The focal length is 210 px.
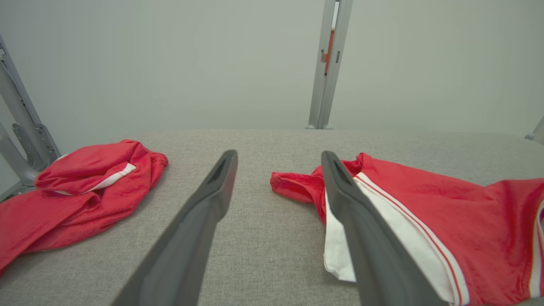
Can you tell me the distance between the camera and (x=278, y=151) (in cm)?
36.3

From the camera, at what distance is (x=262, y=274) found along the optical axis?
0.194 metres

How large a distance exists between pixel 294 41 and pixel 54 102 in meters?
0.834

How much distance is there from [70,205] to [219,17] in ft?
1.887

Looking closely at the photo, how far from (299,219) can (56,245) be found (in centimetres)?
25.1

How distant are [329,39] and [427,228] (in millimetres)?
594

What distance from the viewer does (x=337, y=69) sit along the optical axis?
672mm

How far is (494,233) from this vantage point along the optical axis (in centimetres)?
21.2

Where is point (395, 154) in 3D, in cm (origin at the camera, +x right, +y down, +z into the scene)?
(22.0, 0.3, 36.8)

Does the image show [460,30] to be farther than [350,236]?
Yes

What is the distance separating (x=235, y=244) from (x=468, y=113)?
1011 mm

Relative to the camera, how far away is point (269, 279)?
0.191 metres

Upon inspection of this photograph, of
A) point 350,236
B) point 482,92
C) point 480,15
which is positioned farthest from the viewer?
point 482,92

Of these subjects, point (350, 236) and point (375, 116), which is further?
point (375, 116)

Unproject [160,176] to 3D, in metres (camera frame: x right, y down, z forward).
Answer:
(-0.153, 0.032, 0.286)

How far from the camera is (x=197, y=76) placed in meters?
0.659

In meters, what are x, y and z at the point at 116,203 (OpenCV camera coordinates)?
(-0.173, 0.056, 0.230)

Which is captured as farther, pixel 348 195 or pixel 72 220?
pixel 72 220

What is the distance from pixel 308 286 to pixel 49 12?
0.911 m

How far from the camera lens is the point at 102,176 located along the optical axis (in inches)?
9.55

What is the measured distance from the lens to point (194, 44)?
60.8cm

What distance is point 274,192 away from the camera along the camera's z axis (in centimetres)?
27.8

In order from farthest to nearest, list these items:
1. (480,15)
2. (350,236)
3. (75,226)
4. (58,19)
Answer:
(480,15) > (58,19) > (75,226) > (350,236)
